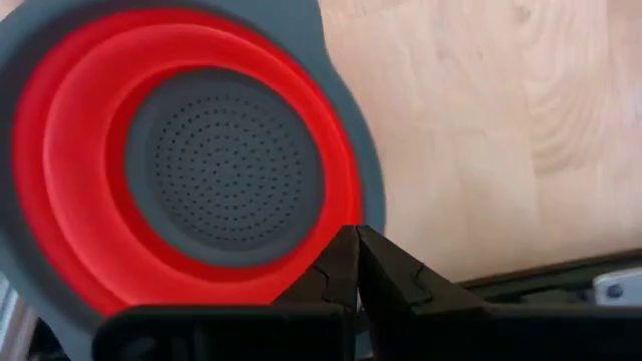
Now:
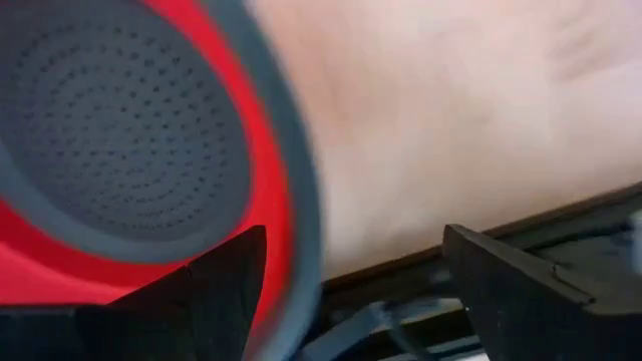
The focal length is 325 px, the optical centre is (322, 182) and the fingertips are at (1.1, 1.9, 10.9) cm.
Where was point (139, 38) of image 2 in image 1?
[250, 104]
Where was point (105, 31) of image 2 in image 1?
[229, 100]
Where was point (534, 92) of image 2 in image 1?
[521, 180]
